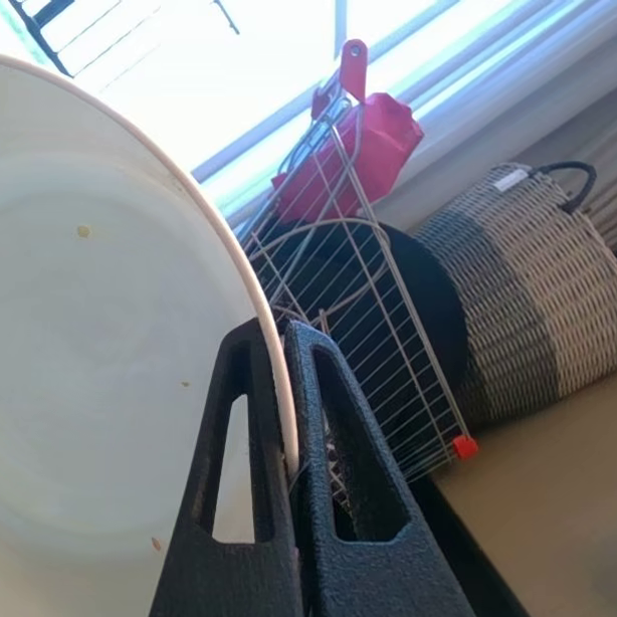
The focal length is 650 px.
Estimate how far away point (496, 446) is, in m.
1.157
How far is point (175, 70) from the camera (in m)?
1.585
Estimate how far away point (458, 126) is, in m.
1.116
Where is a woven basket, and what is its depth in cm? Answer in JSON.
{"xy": [517, 244], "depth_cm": 103.9}
